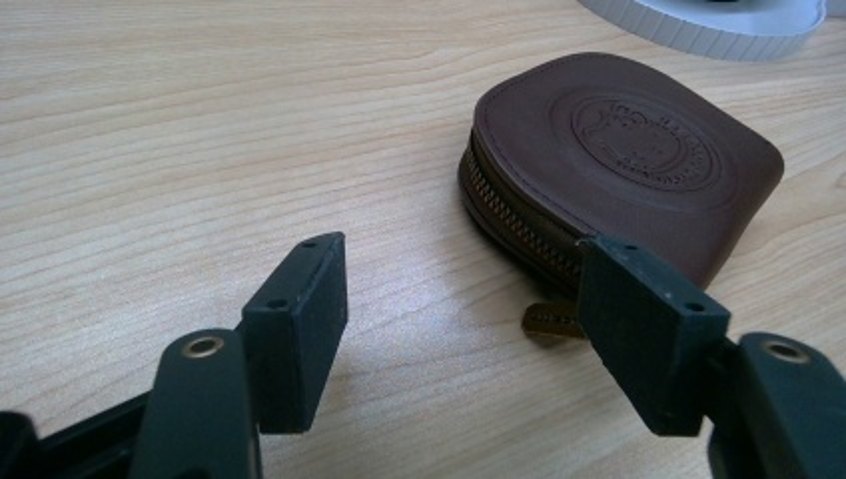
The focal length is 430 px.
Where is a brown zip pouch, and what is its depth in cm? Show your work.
Position in the image: (607, 154)
Edge pixels: (484, 96), (727, 258)
Span in the image = sqrt((727 - 484)^2 + (258 - 96)^2) = 292 px
True span ≈ 8.4 cm
Depth = focal length * true span / span in the image = 430 * 8.4 / 292 = 12.4 cm
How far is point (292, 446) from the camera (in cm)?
10.2
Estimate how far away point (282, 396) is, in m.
0.07
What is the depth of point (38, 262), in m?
0.12
